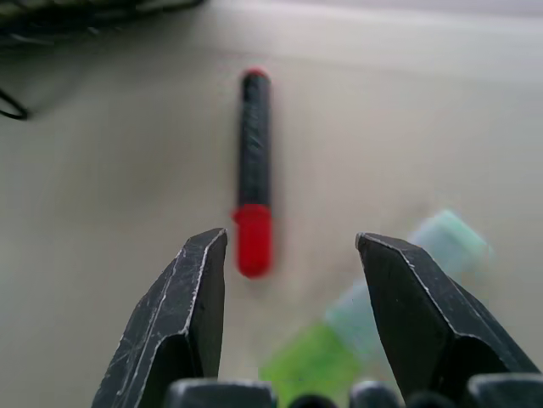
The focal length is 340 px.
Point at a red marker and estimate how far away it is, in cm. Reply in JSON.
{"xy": [251, 216], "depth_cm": 15.8}
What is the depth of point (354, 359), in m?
0.132
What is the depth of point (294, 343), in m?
0.137
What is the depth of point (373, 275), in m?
0.089
